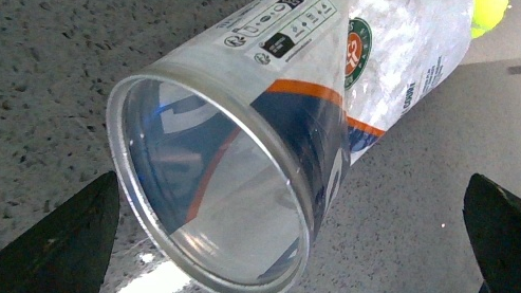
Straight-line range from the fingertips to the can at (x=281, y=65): 1.3in.
